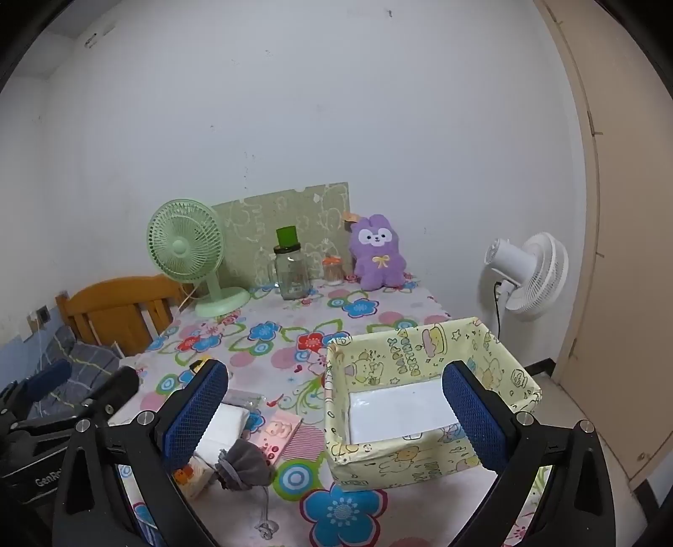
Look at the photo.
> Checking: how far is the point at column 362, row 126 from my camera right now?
641 mm.
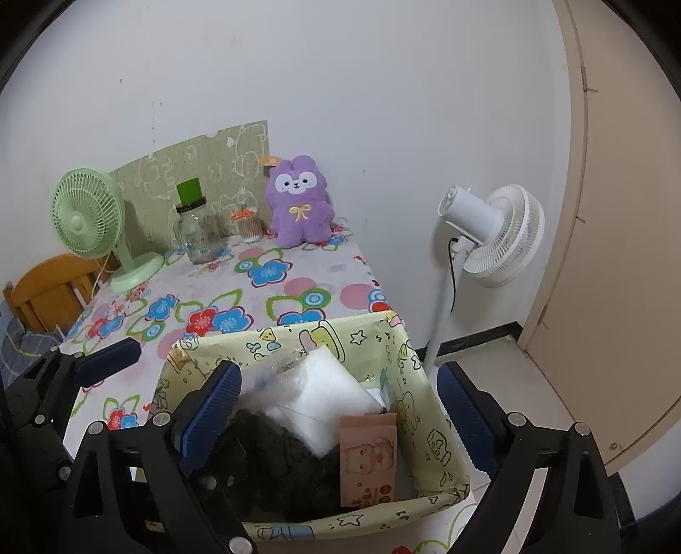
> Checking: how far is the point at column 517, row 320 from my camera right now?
1101 mm.
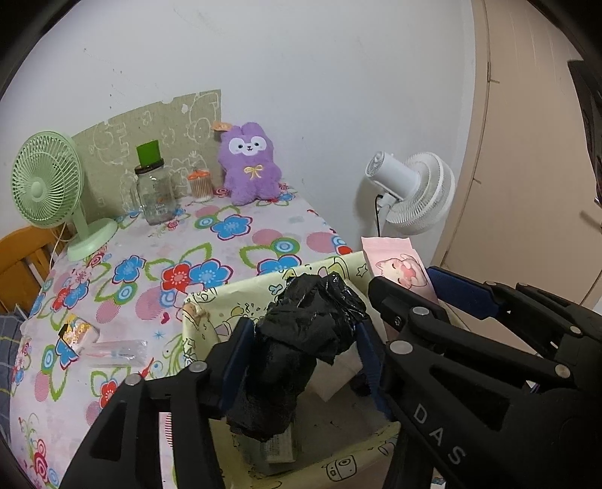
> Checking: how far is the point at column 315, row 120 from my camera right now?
581 mm.
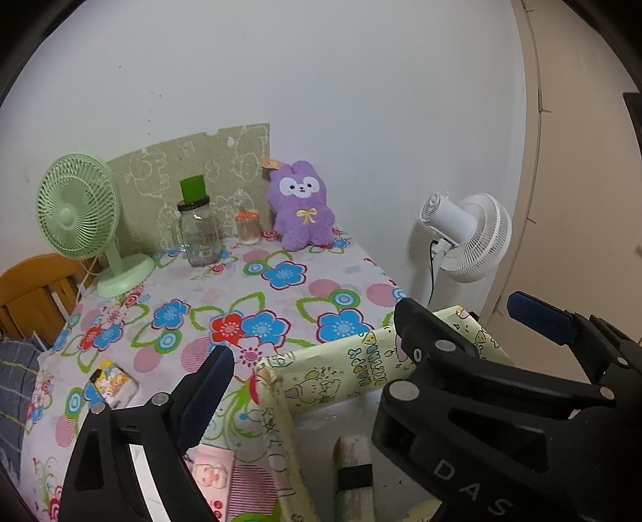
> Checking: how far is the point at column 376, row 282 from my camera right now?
424 mm.
